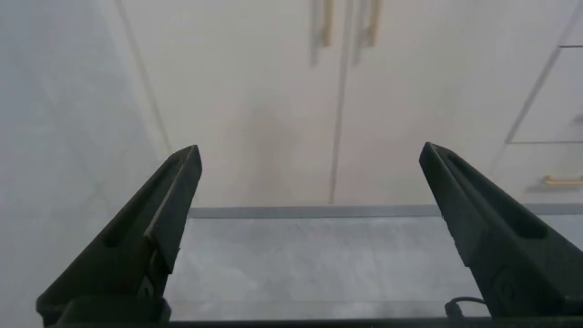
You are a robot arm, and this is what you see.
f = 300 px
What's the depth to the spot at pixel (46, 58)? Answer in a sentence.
The spot at pixel (46, 58) sits 42.3 centimetres from the camera.
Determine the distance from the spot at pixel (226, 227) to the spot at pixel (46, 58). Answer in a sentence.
The spot at pixel (46, 58) lies at a distance from the spot at pixel (226, 227) of about 62.5 centimetres.
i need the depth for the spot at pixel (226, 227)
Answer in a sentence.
The camera is separated from the spot at pixel (226, 227) by 92.6 centimetres.
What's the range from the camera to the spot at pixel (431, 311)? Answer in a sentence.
From the viewpoint of this photo, the spot at pixel (431, 311) is 73.0 centimetres away.
